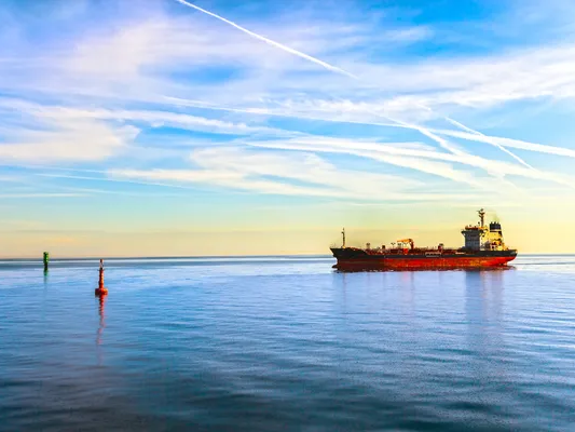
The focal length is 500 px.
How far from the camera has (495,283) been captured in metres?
75.3

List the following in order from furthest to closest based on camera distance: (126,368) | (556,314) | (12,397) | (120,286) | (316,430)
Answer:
(120,286)
(556,314)
(126,368)
(12,397)
(316,430)

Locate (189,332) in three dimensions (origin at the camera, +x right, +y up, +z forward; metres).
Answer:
(-5.80, -6.86, 29.78)

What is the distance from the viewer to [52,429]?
43.1 ft

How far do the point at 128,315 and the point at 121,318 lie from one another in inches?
55.8

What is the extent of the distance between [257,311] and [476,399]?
2562cm

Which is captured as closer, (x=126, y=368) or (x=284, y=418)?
(x=284, y=418)

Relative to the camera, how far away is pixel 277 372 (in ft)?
63.4

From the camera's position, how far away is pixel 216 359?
2182 cm

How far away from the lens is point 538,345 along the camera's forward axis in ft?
82.7

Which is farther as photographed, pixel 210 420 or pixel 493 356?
pixel 493 356

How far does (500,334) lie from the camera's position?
28.8 metres

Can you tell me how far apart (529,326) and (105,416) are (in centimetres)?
2689

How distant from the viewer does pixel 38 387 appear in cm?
1723

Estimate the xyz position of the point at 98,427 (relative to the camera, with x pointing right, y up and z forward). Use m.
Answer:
(-4.96, -5.55, 13.24)

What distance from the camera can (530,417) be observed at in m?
14.4

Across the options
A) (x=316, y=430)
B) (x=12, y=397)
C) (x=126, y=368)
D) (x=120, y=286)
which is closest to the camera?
(x=316, y=430)

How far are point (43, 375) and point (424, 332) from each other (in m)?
20.0

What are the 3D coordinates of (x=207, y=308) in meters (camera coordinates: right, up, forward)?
(-6.82, -7.89, 43.05)

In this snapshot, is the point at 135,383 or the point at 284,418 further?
the point at 135,383

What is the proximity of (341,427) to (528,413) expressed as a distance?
226 inches

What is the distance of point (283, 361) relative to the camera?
2128cm

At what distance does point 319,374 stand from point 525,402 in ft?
23.0
